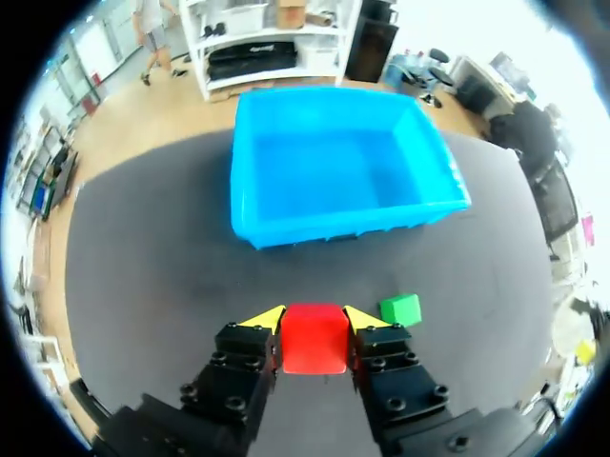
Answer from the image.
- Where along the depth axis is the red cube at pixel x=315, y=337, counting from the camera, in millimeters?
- 84mm.
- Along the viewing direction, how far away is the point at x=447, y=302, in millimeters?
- 201mm.
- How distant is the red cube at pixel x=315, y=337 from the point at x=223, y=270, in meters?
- 0.144m.
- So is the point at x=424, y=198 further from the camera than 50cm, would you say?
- No.
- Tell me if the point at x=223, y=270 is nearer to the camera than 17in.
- Yes.
